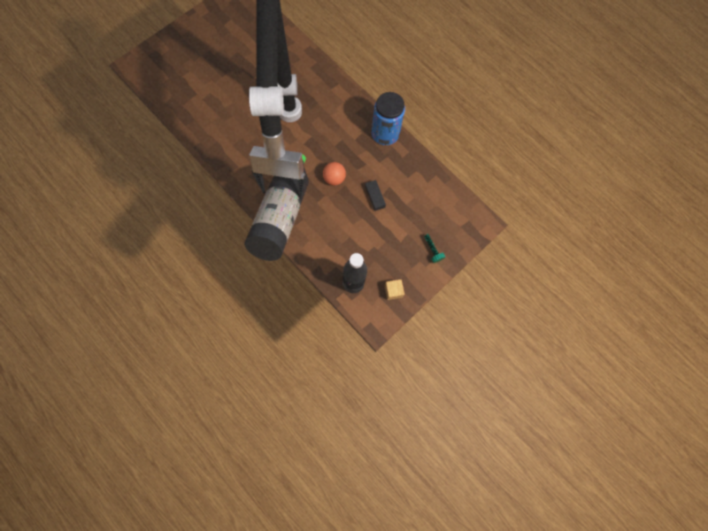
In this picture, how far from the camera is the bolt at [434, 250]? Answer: 133 cm from the camera.
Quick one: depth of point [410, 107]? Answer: It's about 228 cm away.
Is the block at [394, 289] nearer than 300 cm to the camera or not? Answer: Yes.
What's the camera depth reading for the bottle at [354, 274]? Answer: Somewhere near 116 cm.
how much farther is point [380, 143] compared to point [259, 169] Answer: Point [380, 143] is 35 cm farther back.
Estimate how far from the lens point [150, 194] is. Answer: It's 212 cm away.
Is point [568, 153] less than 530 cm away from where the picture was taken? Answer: Yes.
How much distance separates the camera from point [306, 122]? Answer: Estimated at 145 cm.
